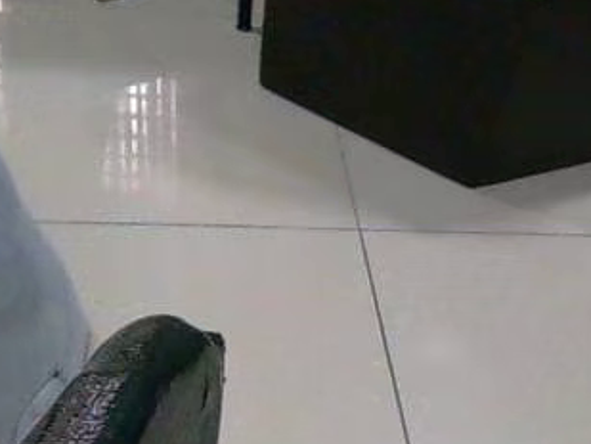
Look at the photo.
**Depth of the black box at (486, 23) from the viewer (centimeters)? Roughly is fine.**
About 92 cm.

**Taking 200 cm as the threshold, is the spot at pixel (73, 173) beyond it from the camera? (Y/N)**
N.

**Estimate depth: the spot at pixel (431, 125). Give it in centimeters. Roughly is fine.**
About 104 cm.

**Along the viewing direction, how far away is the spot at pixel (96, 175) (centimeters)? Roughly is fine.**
About 100 cm.

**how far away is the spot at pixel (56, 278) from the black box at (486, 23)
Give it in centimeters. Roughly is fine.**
About 56 cm.

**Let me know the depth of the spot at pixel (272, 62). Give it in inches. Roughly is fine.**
About 45 in.

